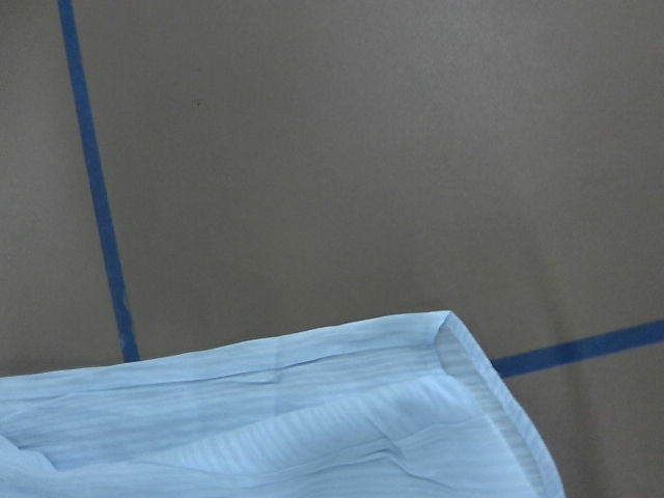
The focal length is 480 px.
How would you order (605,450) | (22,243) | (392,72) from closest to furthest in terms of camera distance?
1. (605,450)
2. (392,72)
3. (22,243)

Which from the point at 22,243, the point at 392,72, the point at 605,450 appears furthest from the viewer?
the point at 22,243

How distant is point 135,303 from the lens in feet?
0.90

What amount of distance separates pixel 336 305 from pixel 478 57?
150 millimetres

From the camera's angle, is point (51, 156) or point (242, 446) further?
point (51, 156)

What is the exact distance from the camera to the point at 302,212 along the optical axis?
0.26 m

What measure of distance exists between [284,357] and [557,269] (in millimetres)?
143

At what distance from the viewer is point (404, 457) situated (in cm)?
23.3

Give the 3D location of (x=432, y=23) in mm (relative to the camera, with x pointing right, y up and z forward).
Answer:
(54, 122, 260)

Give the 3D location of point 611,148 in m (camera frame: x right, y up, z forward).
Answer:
(0.137, 0.049, 0.236)

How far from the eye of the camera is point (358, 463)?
0.24 m

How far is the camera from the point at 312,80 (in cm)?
27.1

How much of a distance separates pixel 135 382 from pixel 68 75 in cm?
19.5

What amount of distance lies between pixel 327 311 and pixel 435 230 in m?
0.07

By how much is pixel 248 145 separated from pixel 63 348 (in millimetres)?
159

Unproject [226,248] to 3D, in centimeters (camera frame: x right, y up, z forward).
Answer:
(-6.0, -0.1, 26.9)

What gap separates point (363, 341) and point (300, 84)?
14.7cm

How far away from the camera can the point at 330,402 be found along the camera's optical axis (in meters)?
0.24

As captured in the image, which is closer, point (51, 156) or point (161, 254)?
point (161, 254)

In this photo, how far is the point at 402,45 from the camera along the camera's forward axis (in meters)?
0.26

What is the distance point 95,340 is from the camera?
0.28 m

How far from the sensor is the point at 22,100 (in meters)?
0.30

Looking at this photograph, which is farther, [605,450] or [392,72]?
[392,72]
